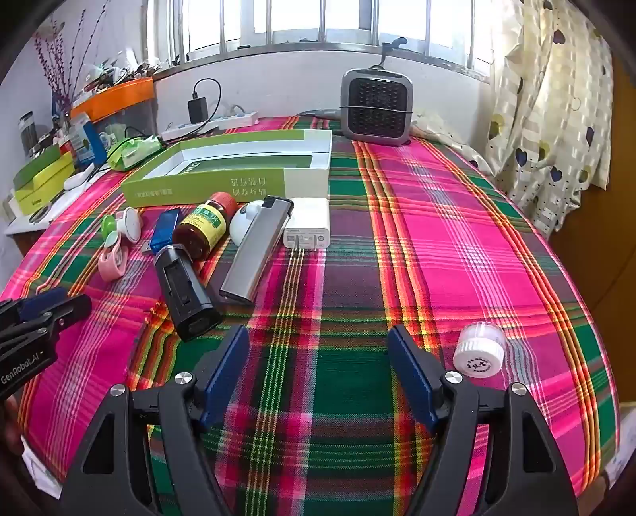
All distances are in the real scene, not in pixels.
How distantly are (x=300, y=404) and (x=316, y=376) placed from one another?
0.016m

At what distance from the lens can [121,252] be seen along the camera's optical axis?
6.33 inches

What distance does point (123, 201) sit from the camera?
248 mm

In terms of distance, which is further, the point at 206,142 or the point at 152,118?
the point at 152,118

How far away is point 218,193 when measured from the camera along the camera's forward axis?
18.0 centimetres

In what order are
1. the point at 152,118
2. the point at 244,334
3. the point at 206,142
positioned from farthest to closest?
the point at 152,118, the point at 206,142, the point at 244,334

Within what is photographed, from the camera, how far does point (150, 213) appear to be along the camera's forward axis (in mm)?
216

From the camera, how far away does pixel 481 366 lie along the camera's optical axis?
0.094 meters

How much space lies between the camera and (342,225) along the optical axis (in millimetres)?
193

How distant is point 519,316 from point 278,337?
0.162 metres

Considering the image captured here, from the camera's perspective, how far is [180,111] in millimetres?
556

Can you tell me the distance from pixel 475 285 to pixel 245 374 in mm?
157

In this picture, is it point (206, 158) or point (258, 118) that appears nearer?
point (206, 158)

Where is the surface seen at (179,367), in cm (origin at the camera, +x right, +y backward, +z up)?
(-7.2, -10.6, -5.3)

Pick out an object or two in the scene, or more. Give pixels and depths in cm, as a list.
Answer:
- small white jar (479, 349): 9.0 cm
- blue USB stick (164, 230): 16.9 cm
- brown bottle (204, 230): 15.1 cm
- grey heater (375, 107): 31.6 cm
- silver bar (254, 253): 14.4 cm
- white charger (308, 226): 16.1 cm

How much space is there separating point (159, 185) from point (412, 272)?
0.248 meters

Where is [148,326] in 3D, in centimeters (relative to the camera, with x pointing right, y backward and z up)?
(-10.3, -12.2, -3.7)

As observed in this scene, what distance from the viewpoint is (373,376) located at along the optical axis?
0.107 meters
